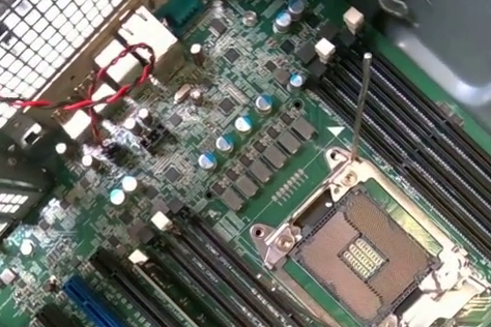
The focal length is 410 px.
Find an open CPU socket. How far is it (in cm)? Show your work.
Location: (366, 260)
Opposite edges: (329, 296), (418, 207)
Apparent size = √((418 − 329)² + (296 − 207)²) = 126 px
Physical size ≈ 6.5 cm
Distance = focal length × physical size ÷ apparent size = 410 × 6.5 ÷ 126 = 21.2 cm
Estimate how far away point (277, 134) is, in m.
0.213
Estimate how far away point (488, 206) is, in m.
0.207
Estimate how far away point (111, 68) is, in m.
0.190
